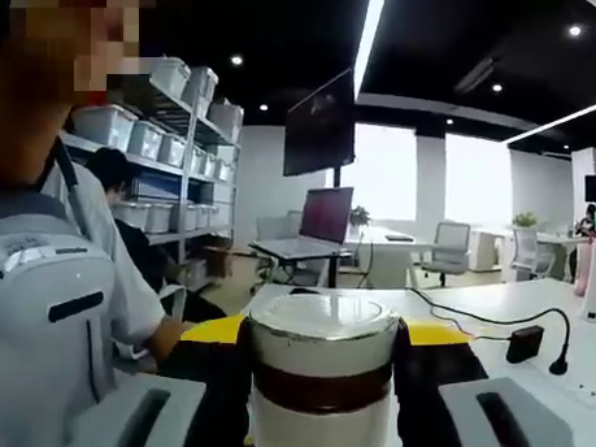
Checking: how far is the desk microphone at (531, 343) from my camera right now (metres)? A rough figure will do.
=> Approx. 0.3m.
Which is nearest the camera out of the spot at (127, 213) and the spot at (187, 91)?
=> The spot at (127, 213).
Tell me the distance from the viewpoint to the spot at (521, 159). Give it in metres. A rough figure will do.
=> Approx. 4.3m.
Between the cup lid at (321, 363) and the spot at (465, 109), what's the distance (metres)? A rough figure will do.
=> Approx. 5.1m.
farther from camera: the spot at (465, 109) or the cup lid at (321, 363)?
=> The spot at (465, 109).
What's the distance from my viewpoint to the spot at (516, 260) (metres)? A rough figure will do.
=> Approx. 2.7m.
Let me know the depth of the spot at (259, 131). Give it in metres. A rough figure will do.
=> Approx. 4.8m.
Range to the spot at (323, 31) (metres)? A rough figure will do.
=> Approx. 2.5m.
